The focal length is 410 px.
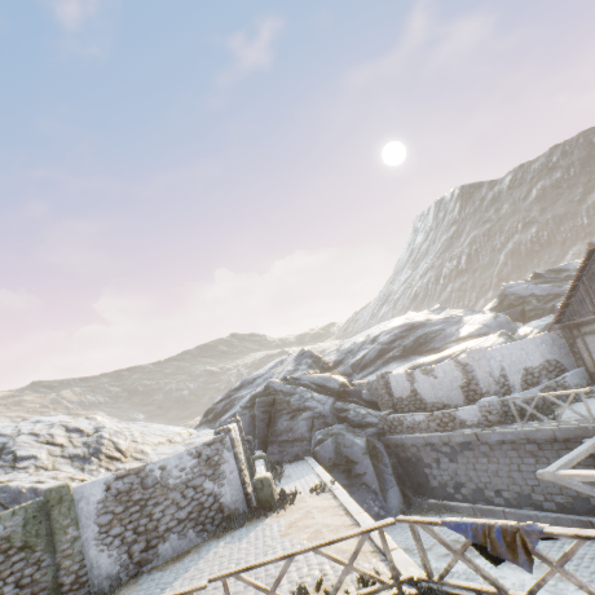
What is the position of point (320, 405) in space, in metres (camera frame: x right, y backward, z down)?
(1.20, -24.03, 6.33)

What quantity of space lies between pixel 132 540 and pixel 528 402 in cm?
1617

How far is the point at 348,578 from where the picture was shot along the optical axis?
8446 mm

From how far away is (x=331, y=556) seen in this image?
7.37 meters

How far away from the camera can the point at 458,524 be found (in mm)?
6812

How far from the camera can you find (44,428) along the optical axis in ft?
69.6

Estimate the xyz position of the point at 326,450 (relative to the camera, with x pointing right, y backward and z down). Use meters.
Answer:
(1.41, -21.60, 8.04)

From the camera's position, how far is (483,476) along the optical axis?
17856 mm

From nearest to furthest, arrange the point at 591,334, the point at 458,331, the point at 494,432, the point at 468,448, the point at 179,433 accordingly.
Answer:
the point at 494,432
the point at 468,448
the point at 591,334
the point at 179,433
the point at 458,331

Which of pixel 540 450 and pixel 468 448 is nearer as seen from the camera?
pixel 540 450

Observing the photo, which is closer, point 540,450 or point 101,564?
point 101,564

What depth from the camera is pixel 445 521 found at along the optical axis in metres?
6.98

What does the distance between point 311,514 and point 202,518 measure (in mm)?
3708

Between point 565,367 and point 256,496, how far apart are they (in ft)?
50.5

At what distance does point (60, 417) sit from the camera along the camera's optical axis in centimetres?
2529

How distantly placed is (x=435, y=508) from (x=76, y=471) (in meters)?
16.1

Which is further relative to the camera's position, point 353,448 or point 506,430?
point 353,448

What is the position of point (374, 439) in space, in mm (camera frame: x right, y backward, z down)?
(4009, -22539, 7677)

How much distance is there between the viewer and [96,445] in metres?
19.1

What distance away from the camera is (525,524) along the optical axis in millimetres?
6117

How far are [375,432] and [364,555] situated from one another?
13790 mm

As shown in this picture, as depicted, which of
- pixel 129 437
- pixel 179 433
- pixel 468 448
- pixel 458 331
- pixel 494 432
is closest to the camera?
pixel 494 432

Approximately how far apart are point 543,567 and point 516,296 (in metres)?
29.3
